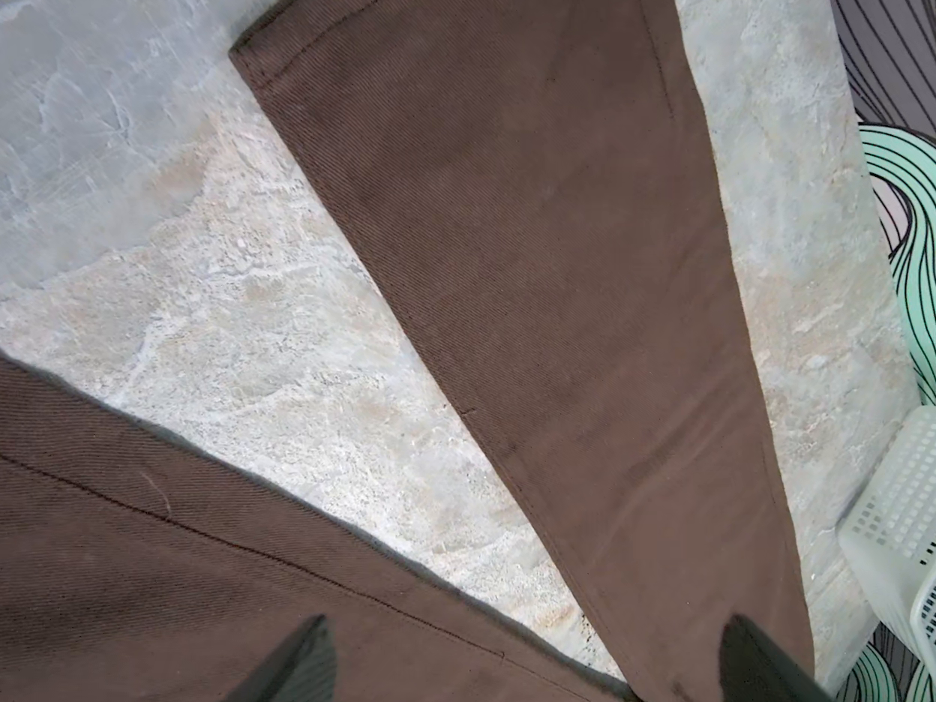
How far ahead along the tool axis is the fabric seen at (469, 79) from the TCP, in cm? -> Approximately 19.9 centimeters.
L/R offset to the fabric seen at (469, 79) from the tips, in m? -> It comes to 0.023 meters left.
